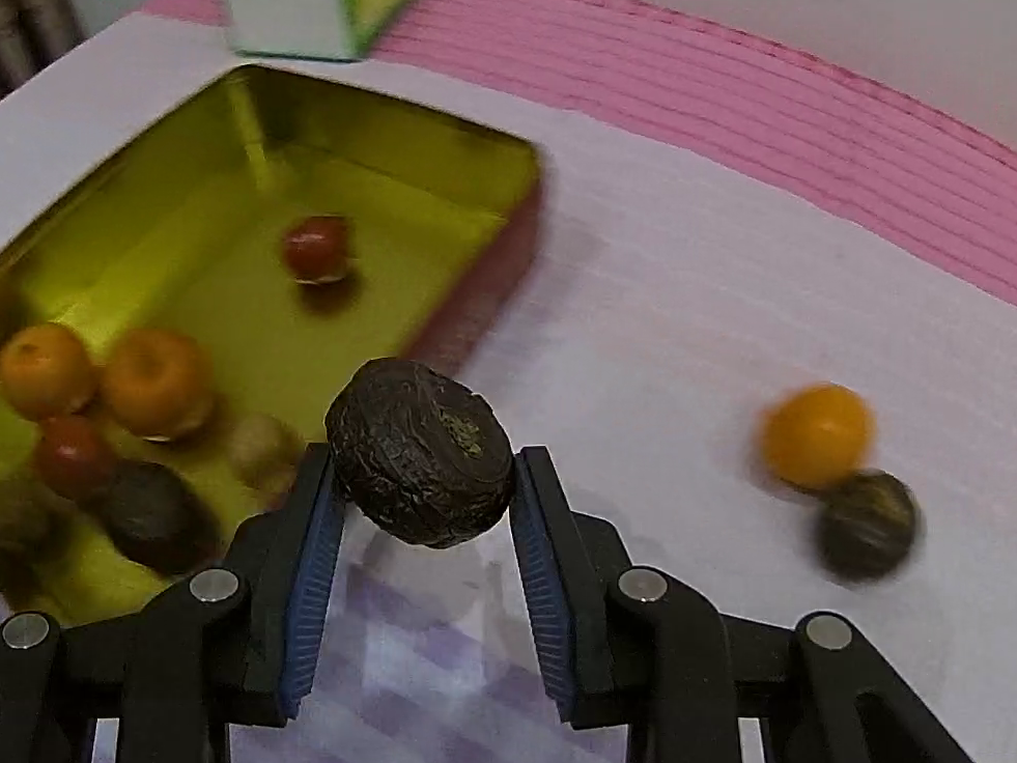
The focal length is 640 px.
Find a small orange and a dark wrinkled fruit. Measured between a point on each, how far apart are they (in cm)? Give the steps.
Small orange: pixel (818, 436), depth ≈ 17.1 cm
Dark wrinkled fruit: pixel (420, 450), depth ≈ 10.6 cm
Difference in the image plane ≈ 12.6 cm
Depth difference = 17.1 − 10.6 = 6.5 cm
Straight-line distance = √(difference in the image plane² + depth difference²) = √(12.6² + 6.5²) = 14.2 cm
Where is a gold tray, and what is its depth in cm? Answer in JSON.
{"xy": [167, 235], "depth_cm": 29.5}
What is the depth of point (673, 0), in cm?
39.6
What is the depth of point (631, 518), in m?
0.192
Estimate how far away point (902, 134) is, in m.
0.302
